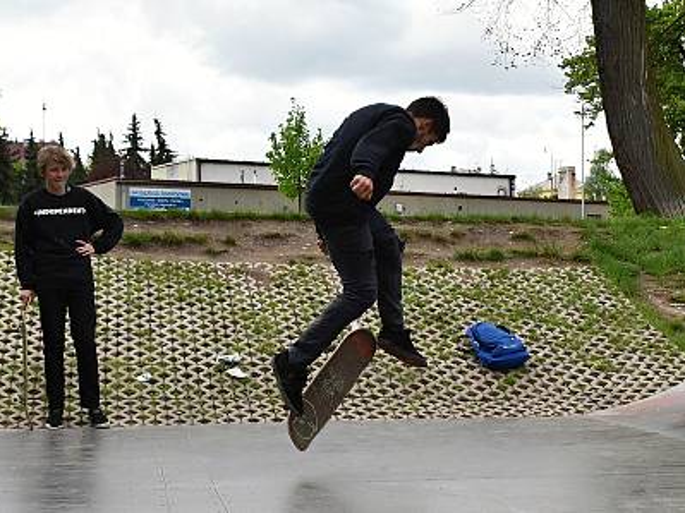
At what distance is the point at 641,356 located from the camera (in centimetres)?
980

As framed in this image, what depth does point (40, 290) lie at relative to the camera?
7.30m

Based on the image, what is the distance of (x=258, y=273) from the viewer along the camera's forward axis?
38.1ft

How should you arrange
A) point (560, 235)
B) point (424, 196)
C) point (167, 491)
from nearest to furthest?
point (167, 491) → point (560, 235) → point (424, 196)

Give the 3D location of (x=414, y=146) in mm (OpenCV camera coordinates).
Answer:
(344, -525, 5303)

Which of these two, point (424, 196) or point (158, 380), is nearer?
point (158, 380)

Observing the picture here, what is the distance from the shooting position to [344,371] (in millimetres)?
5318

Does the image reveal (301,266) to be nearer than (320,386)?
No

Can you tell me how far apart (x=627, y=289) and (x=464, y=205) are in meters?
50.8

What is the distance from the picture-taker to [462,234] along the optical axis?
1361 cm

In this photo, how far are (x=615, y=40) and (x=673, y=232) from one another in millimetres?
4810

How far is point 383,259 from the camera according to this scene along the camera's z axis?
5.69 meters

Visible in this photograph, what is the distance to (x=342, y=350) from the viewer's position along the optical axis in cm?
535

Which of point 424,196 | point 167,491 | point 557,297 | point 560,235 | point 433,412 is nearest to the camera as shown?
point 167,491

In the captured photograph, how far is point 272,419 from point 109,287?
11.1ft

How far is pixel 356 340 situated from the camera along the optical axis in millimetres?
5359

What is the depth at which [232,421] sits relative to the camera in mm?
7999

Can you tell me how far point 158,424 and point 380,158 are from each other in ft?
11.6

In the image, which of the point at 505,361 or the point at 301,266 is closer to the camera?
the point at 505,361

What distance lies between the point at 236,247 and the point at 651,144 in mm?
8092

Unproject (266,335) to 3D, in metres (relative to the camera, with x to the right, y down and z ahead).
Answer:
(-0.68, 0.71, 9.90)

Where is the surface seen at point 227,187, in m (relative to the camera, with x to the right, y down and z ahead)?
(-6.35, -3.79, 60.96)

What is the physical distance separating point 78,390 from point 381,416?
2.32 meters
